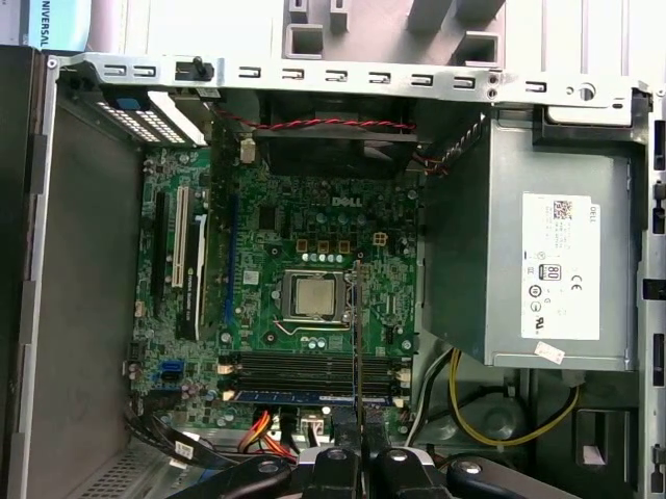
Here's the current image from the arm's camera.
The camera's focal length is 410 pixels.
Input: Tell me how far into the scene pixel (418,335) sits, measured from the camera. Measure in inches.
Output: 14.5 inches
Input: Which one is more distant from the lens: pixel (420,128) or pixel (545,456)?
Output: pixel (545,456)
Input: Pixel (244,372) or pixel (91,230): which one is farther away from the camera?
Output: pixel (244,372)
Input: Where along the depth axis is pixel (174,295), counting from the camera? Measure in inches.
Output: 14.1 inches
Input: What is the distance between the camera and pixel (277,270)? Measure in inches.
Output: 14.2 inches
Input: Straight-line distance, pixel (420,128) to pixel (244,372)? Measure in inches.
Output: 9.4 inches
